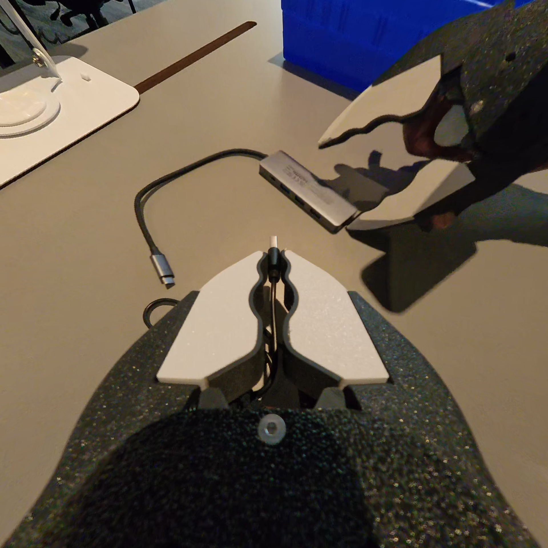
Tell me the distance from the viewpoint to the grey hub at pixel 308,189. No need to be exact. Tell me briefly. -> Close to 226 millimetres.
Give me the range from the camera to the loose plug at pixel 164,273. No need to be exact. Answer in a sentence. -> That's 186 millimetres.
If I drew a straight line from the beige table at pixel 89,237 to the loose plug at pixel 164,273, how long would it be? No need to be exact. Tell me briefly. -> Close to 83 millimetres.
How far away does the beige table at pixel 89,237 sit from the point where this was shot? No need to be exact. Tell me briefly. -> Somewhere near 204 millimetres.
From the camera's point of view, is the blue bin at pixel 341,38 or the surface at 250,218 farther away? Answer in a sentence. -> The blue bin at pixel 341,38 is farther.
Measure the straight-line distance from the grey hub at pixel 308,189 to the blue bin at pixel 341,38. No need to be exact. Answer in a sentence. -> My estimate is 217 millimetres.
What's the spatial distance between the surface at 184,120 and the surface at 199,2? No need to be exact. Tell me briefly. -> About 329 millimetres, straight-line.
